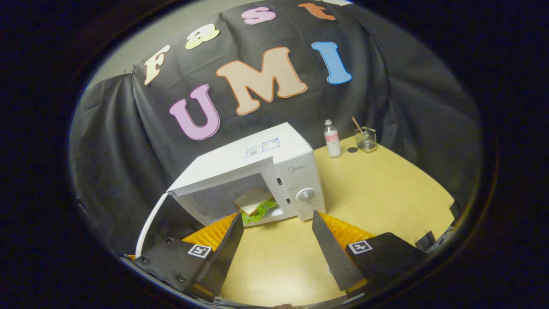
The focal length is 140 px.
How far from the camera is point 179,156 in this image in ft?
2.31

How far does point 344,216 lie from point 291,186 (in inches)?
8.22

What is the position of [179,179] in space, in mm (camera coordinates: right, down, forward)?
(-314, 80, 370)

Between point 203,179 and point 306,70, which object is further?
point 306,70

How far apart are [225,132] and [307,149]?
1.679 ft

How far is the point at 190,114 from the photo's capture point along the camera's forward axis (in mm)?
583

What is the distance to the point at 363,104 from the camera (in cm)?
58.1

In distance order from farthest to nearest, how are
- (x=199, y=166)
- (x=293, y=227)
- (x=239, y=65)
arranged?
(x=239, y=65) > (x=199, y=166) > (x=293, y=227)

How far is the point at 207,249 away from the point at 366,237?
118 mm

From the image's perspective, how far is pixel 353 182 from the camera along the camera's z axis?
0.42m

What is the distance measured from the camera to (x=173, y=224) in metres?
0.25

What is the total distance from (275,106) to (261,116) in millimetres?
88

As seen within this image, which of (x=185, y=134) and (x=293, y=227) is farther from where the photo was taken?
(x=185, y=134)

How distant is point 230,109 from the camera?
589 mm

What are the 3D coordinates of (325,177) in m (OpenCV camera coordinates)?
(0.201, 0.089, 0.505)

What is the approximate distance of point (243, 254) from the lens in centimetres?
31.2

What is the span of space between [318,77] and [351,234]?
0.69 m

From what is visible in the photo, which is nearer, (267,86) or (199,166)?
(199,166)

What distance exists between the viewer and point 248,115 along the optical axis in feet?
2.00

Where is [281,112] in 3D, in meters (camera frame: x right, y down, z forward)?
(0.031, -0.240, 0.609)

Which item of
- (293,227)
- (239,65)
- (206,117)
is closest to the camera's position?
(293,227)

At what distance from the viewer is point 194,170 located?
0.39 metres

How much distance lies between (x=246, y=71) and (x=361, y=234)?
27.19 inches
